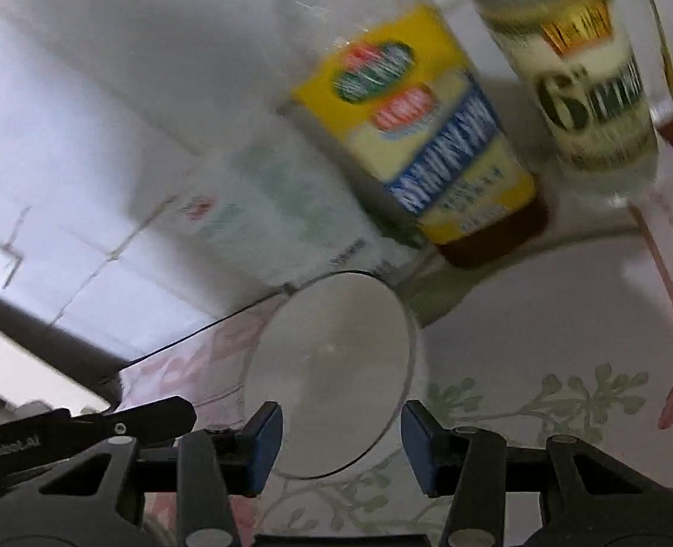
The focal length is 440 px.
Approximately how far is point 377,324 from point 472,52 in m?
0.163

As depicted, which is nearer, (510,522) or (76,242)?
(510,522)

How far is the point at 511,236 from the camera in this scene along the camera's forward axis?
0.821ft

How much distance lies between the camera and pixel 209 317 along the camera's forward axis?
446 mm

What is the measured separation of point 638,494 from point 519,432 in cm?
15.6

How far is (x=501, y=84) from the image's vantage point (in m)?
0.231

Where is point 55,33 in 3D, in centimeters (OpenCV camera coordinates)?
(-16.9, -15.0, 20.0)

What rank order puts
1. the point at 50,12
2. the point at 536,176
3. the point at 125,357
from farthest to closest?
the point at 125,357, the point at 536,176, the point at 50,12

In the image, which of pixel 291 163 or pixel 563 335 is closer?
pixel 563 335

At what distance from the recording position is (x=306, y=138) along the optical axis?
0.846ft

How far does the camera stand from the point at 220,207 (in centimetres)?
28.3

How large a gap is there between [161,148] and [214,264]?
12.8cm

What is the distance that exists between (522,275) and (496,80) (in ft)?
0.383

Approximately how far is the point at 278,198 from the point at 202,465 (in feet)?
0.710

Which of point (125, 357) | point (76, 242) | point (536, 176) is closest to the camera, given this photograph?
point (536, 176)

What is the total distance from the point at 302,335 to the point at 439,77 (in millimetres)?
172

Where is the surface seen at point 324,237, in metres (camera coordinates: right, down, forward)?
(-0.008, -0.023, 0.286)

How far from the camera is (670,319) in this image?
0.176 meters

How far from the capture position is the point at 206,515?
2.35 inches

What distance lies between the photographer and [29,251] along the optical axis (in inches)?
14.15

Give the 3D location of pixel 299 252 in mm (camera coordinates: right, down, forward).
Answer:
(-24, -14, 293)

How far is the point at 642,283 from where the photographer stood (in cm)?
19.5

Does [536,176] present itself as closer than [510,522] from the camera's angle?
No
